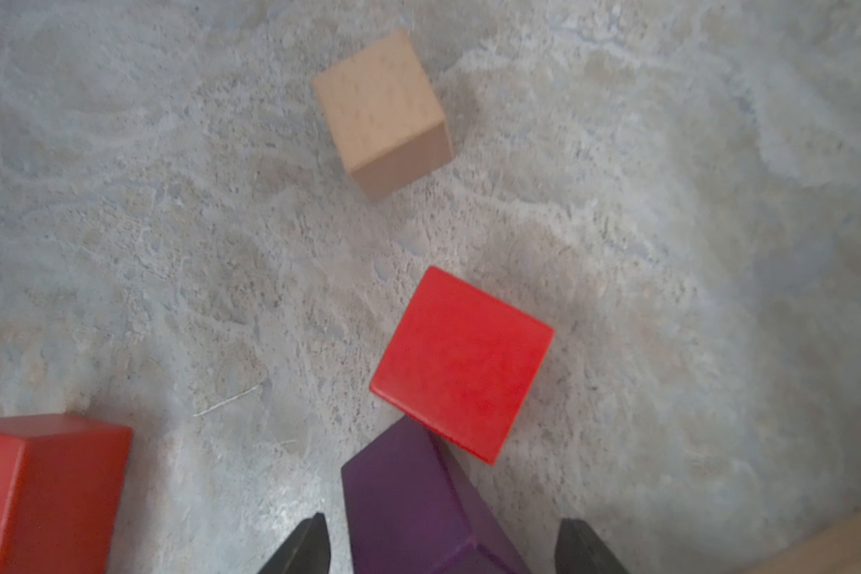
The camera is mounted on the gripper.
Please report the distance between the fingertips and the long red block seen at (21, 492). Tell me briefly.
=> 106mm from the fingertips.
Which way should the end effector shift to line up with the pale wooden cube seen at (381, 106), left or right? Tell me briefly.
=> Left for the pale wooden cube seen at (381, 106).
Need the vertical delta between the gripper's pointing axis and the pale wooden cube seen at (381, 106) in end-effector coordinates. Tell me briefly.
=> Approximately 84mm up.
what's the in-plane offset to the red cube seen at (459, 365) from the tool tip's line
Answer in a sentence.
=> Go 2mm right and 39mm up.
How far forward of the tool tip is the pale wooden cube seen at (381, 106), along the tool axis? Tell me briefly.
=> 54mm from the fingertips.
